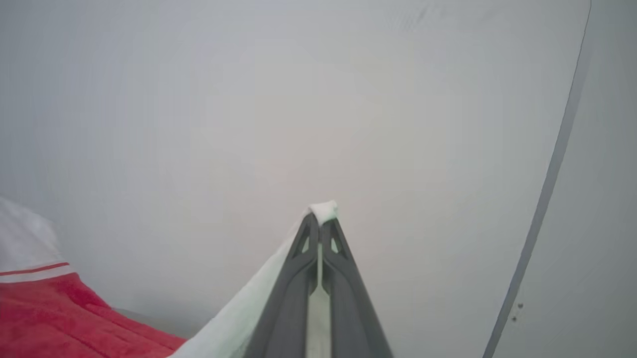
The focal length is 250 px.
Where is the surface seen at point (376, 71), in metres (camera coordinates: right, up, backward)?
(0.101, 0.183, -0.422)

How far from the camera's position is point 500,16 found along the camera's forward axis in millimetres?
359

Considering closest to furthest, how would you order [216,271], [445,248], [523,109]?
[523,109]
[445,248]
[216,271]

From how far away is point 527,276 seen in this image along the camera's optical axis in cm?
48.2

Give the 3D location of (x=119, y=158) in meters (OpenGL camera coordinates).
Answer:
(-0.474, 0.046, -0.579)

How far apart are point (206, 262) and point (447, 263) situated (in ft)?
1.766

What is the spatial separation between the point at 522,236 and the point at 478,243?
76 mm

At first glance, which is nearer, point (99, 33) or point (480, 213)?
point (480, 213)

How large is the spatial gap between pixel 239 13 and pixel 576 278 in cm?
82.8

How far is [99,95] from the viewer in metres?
0.553

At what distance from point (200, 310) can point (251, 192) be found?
1.249ft

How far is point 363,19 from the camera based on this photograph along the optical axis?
0.399m

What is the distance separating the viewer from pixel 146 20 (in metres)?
0.485

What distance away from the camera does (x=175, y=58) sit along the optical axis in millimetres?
486

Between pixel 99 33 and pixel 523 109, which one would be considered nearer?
pixel 523 109

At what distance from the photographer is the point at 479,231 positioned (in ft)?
1.468

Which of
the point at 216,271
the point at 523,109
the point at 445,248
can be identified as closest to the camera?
the point at 523,109

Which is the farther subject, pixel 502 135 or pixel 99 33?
pixel 99 33

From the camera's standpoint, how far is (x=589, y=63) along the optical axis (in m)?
0.347

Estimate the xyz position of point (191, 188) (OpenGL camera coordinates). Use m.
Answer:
(-0.285, -0.023, -0.553)

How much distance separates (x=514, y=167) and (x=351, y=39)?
350 mm

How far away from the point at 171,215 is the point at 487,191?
67.2 cm

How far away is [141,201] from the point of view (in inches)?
23.50
